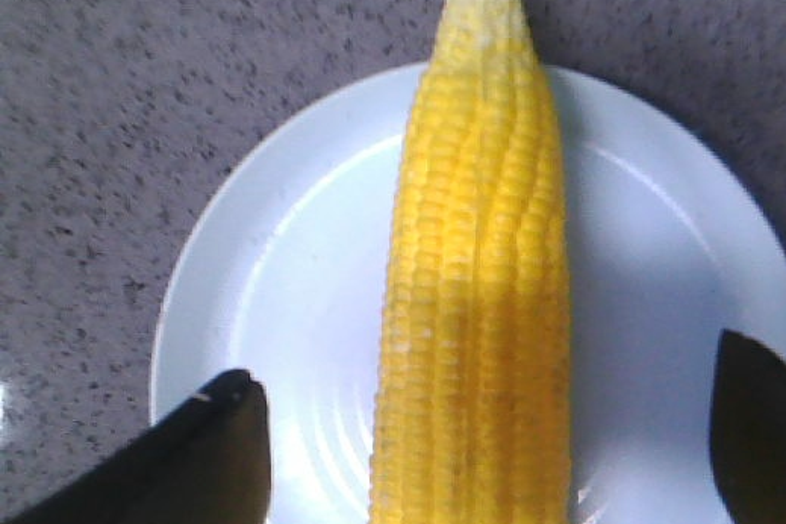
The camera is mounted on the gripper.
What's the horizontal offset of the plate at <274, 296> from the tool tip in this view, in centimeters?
left by 6.7 centimeters
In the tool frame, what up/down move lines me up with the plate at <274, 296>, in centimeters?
down by 3.4 centimeters
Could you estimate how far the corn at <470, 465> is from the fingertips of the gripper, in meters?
about 0.060 meters
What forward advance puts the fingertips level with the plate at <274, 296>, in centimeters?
about 11.0 centimeters
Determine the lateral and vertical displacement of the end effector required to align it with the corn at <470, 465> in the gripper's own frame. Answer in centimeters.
left by 0.5 centimeters and down by 4.3 centimeters
